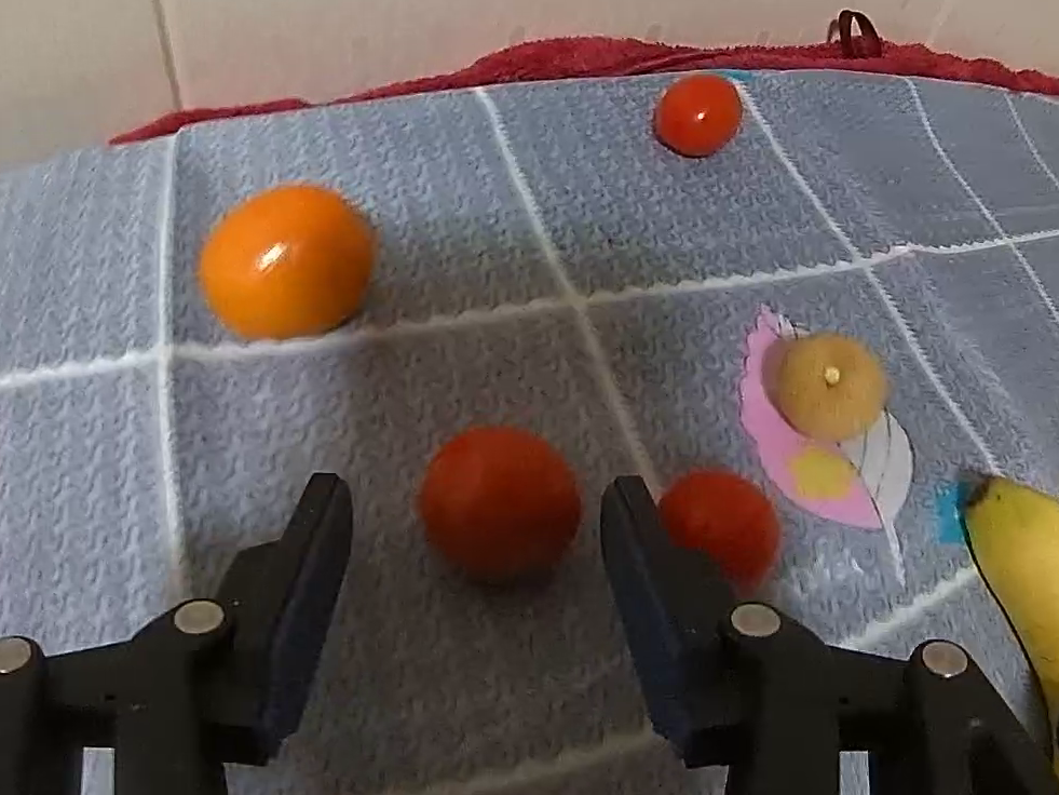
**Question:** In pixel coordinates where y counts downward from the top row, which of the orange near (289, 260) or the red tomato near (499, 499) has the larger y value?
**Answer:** the red tomato

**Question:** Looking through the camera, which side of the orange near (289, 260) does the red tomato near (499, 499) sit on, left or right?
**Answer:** right

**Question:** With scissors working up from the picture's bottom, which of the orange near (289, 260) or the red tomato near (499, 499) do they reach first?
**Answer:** the red tomato

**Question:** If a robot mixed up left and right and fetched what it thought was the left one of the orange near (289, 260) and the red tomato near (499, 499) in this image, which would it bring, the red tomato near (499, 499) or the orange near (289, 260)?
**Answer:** the red tomato

